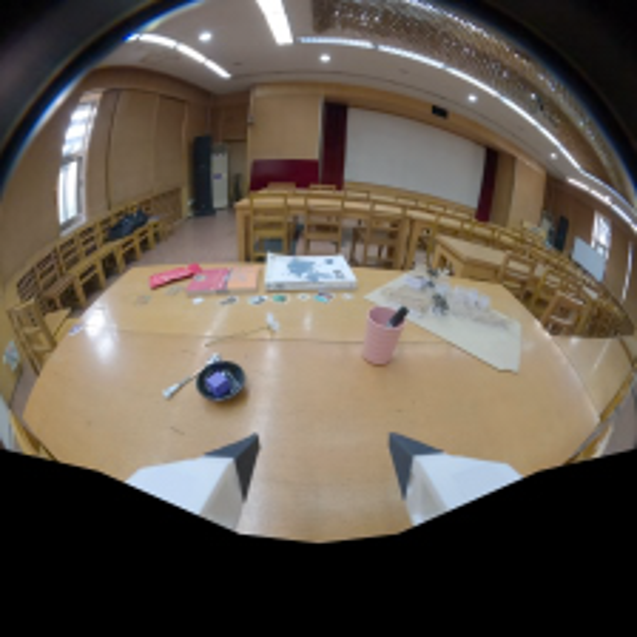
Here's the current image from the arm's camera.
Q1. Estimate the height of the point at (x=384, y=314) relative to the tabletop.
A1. Roughly 0.088 m.

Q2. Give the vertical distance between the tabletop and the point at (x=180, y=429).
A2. Roughly 0.000 m.

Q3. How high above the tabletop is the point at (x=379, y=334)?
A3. Roughly 0.081 m.

